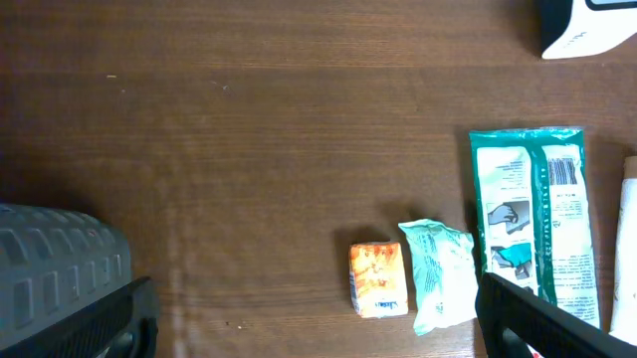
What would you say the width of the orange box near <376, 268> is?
About 57 millimetres across.
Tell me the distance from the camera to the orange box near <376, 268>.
About 335 millimetres from the camera.
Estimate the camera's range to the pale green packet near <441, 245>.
Depth: 322 millimetres.
